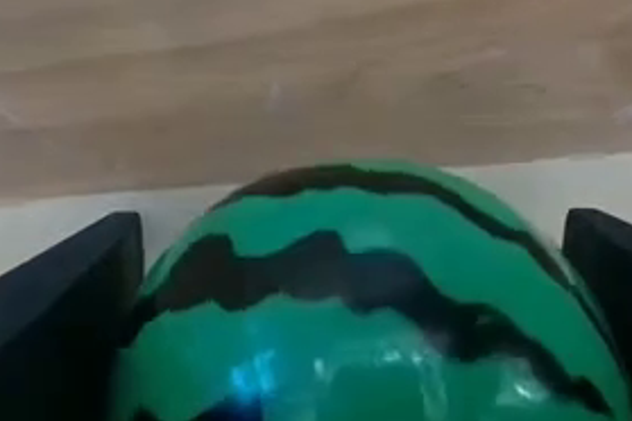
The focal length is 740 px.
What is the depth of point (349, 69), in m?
0.100
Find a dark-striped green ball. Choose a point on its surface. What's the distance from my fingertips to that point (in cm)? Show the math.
Where the fingertips would meet: pixel (363, 243), depth ≈ 10.9 cm
Dark-striped green ball: pixel (365, 374), depth ≈ 6.5 cm
Ahead = object depth - fingertip depth = 6.5 - 10.9 = -4.4 cm
Right of the fingertips ≈ -0.4 cm
Down from the fingertips ≈ 0.4 cm
Distance = √(ahead² + right² + down²) = √((-4.4)² + (-0.4)² + 0.4²) = 4.4 cm
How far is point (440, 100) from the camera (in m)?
0.105
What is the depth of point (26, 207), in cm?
10.7
